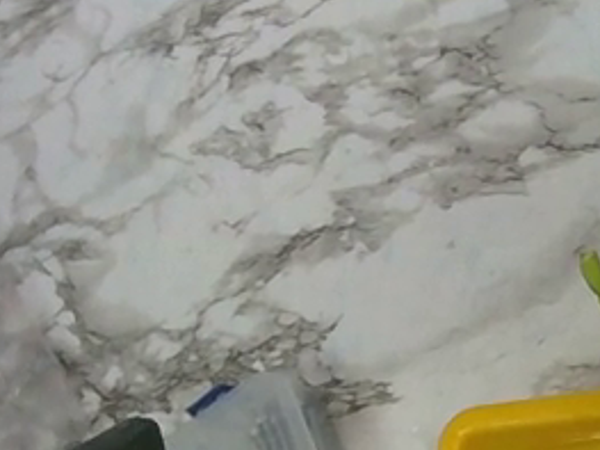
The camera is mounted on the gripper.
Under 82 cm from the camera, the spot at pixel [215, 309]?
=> yep
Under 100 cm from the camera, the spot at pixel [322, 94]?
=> yep
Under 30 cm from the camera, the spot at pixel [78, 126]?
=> nope
